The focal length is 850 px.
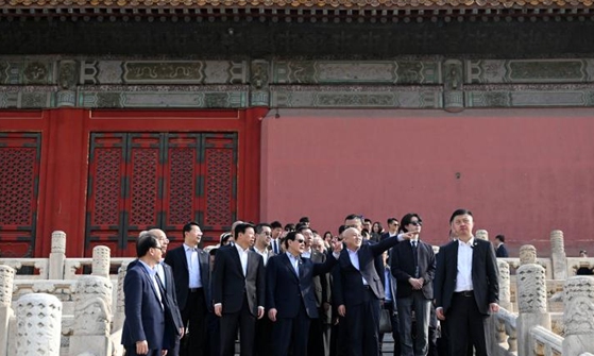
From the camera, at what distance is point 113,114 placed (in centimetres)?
1466

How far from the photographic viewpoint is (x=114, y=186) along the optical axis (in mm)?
14361

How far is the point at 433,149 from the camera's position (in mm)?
14106

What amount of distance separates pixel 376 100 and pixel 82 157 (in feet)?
16.6

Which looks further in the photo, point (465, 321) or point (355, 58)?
point (355, 58)

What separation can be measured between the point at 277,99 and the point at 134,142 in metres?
2.55

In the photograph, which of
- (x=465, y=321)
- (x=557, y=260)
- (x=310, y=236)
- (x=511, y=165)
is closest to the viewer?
(x=465, y=321)

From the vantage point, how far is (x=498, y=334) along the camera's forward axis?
7.98 m

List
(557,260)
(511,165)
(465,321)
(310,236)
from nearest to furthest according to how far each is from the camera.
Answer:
(465,321) < (310,236) < (557,260) < (511,165)

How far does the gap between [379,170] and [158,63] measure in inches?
169

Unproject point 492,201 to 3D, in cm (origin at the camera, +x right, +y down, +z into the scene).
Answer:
(322, 38, 1387)

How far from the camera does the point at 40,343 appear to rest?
5.28 meters

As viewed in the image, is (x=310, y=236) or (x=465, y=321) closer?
(x=465, y=321)

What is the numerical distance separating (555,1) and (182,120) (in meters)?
6.40

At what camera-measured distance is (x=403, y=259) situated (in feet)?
27.3

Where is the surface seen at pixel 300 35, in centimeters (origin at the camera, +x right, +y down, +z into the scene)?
(6, -240, 1434)

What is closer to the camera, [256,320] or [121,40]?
[256,320]

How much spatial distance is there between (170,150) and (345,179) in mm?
3033

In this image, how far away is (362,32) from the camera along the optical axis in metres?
14.3

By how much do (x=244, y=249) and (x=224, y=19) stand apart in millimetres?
6805

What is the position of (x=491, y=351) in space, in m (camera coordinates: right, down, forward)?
(1.86, 1.66, 8.01)

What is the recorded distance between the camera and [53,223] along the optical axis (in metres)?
14.1

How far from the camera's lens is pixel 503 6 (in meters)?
13.0
